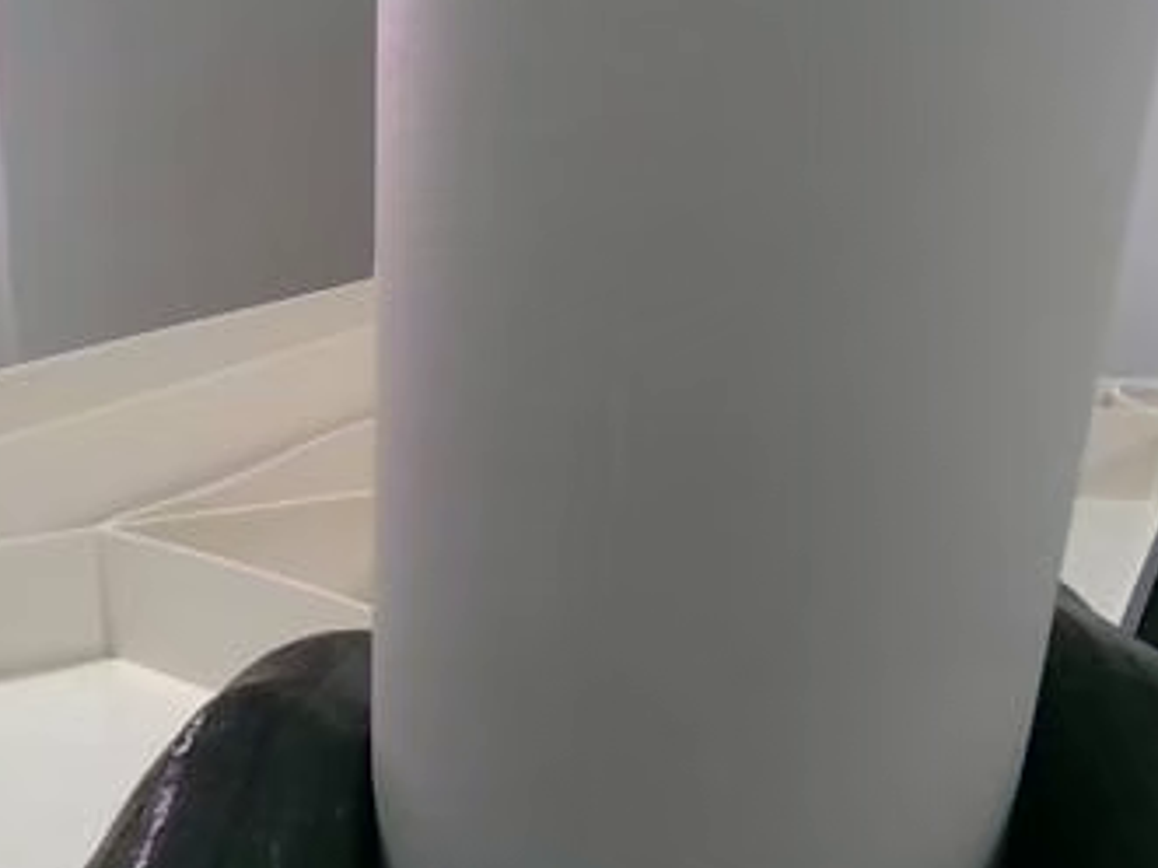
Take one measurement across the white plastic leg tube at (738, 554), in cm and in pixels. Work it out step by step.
Physical size: about 3.1 cm
Edges: (381, 546), (1056, 562)
Size in the image = sqrt((1056 - 381)^2 + (562 - 546)^2) = 675 px
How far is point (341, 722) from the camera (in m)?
0.073
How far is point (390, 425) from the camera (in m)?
0.066
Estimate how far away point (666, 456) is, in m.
0.059
